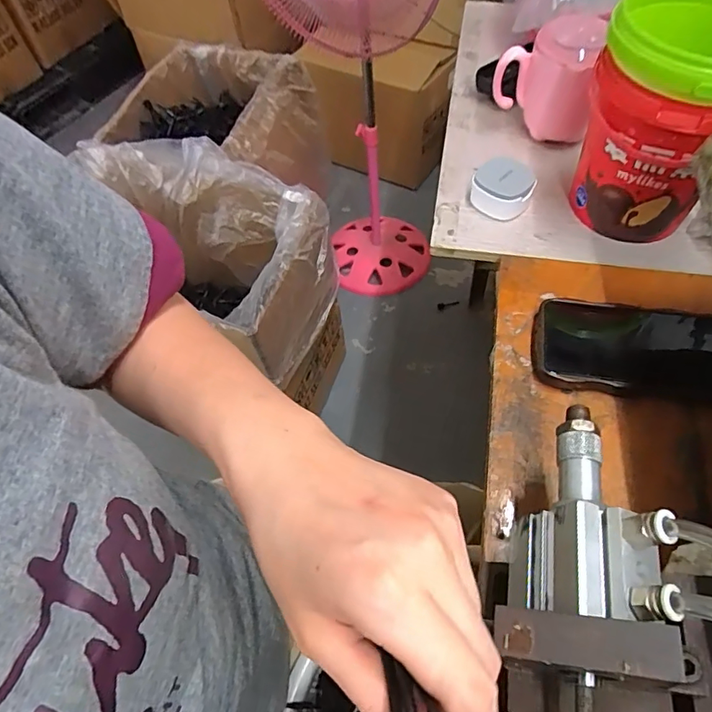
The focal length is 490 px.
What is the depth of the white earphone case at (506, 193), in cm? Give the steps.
Edge pixels: (469, 188), (535, 188)
True span ≈ 6.3 cm
Span in pixels = 535 - 469 = 66 px
Distance = focal length × true span / span in pixels = 490 × 6.3 / 66 = 46.8 cm
